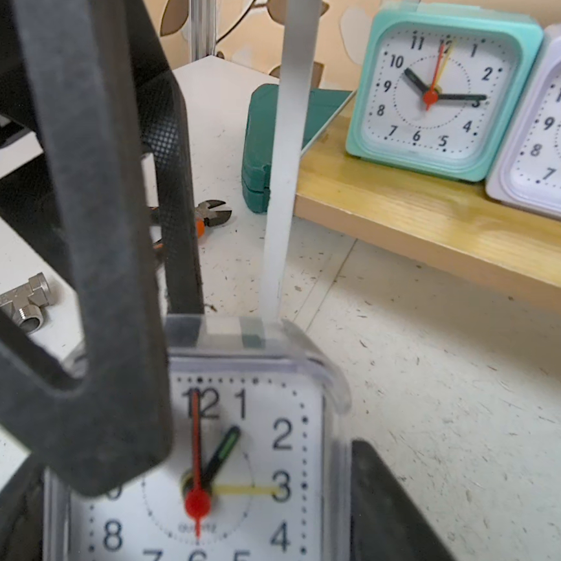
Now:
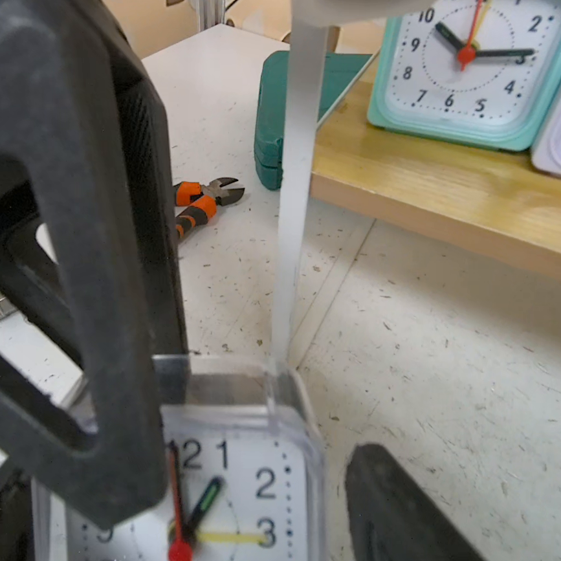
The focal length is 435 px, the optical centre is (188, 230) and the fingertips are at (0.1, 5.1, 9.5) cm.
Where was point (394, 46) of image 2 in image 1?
[369, 87]
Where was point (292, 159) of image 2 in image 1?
[278, 178]
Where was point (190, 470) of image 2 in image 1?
[206, 420]
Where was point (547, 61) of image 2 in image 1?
[497, 105]
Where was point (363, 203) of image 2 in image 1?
[341, 222]
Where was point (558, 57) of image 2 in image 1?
[506, 103]
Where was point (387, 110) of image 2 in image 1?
[363, 142]
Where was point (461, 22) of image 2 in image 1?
[425, 69]
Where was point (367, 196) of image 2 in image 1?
[345, 216]
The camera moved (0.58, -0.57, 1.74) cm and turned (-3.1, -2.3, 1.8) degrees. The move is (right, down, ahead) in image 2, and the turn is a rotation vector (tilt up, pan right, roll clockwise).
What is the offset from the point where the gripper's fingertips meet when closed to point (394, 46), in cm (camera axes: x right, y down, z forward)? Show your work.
In image 1: (369, 87)
Lens distortion: small
Without the rotation = (369, 87) rotated by (3.1, 2.3, -1.8) degrees = (389, 51)
Disparity in x = 389 - 394 = -5 px, too small to triangulate
Estimated depth: about 17.0 cm
Right of the camera: about 8.0 cm
Down from the camera: about -6.7 cm
From the fingertips = (right, down, depth) - fingertips = (8.0, -6.7, 17.0) - (0.1, 5.1, 9.5) = (7.9, -11.8, 7.5) cm
If I closed now, would that point be between the fingertips? no
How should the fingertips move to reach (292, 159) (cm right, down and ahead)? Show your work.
In image 1: (278, 178)
Lens distortion: small
Without the rotation = (278, 178) rotated by (3.1, 2.3, -1.8) degrees = (295, 150)
Disparity in y = 150 - 159 = -9 px, too small to triangulate
Estimated depth: about 16.6 cm
Right of the camera: about 3.9 cm
Down from the camera: about -2.5 cm
From the fingertips = (right, down, depth) - fingertips = (3.9, -2.5, 16.6) - (0.1, 5.1, 9.5) = (3.8, -7.6, 7.1) cm
If I closed now, would that point be between the fingertips? no
